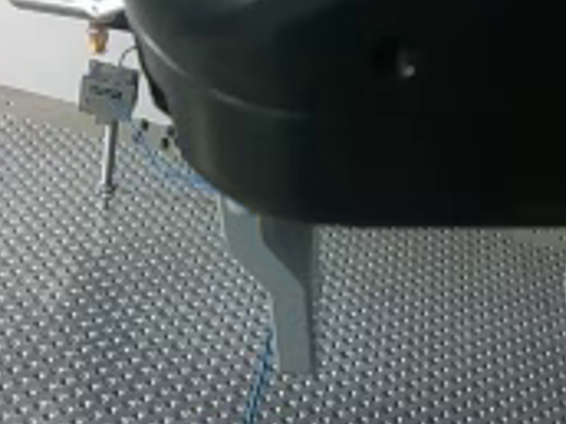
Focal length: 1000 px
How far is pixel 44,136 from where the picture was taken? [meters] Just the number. 1.085
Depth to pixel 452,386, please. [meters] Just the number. 0.852
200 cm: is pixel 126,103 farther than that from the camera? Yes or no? No
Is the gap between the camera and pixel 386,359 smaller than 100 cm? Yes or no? Yes
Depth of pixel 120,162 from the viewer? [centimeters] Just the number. 107.0
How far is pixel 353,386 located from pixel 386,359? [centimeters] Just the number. 5.1
